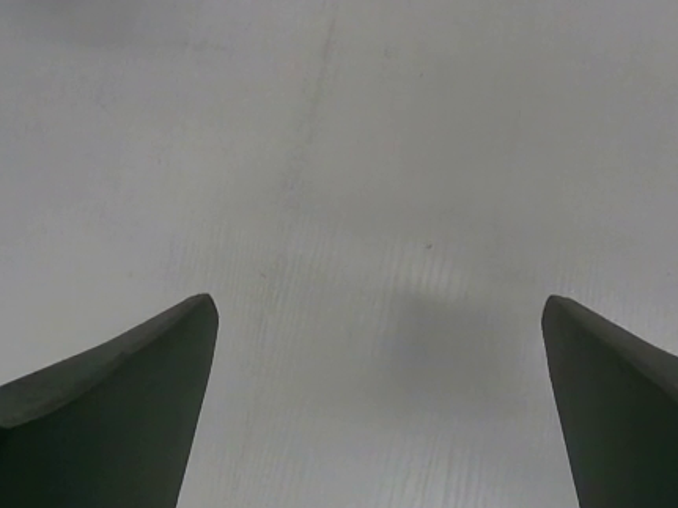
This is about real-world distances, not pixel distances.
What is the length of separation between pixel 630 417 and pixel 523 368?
0.24 meters

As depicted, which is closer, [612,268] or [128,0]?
[612,268]

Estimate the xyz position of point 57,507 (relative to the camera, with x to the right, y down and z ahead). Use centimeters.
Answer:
(-3.6, 3.3, 8.3)

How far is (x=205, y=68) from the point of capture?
0.39 meters

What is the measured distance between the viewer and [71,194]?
1.311 feet

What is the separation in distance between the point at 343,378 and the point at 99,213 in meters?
0.18

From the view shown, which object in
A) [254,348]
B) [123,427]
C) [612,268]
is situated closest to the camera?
[123,427]

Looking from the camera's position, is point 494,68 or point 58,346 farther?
point 58,346

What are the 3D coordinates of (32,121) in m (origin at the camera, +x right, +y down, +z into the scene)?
(-0.198, -0.086, 0.411)

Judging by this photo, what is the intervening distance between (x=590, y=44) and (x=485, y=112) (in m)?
0.07

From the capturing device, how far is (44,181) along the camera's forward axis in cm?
40.5

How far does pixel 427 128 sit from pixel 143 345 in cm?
27.0

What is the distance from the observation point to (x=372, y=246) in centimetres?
35.3

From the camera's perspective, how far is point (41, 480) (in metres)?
0.08

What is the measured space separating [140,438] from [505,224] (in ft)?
0.87

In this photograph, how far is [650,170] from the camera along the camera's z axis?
1.057 feet

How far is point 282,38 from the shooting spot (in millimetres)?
380

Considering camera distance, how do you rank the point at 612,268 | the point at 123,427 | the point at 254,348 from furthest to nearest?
the point at 254,348, the point at 612,268, the point at 123,427

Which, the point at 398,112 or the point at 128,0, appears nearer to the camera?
the point at 398,112

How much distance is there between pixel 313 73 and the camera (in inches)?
14.62

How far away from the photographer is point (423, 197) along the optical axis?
1.144 feet

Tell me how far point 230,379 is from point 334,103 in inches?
6.82

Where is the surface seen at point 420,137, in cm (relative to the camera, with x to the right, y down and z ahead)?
(4.8, -6.7, 35.2)
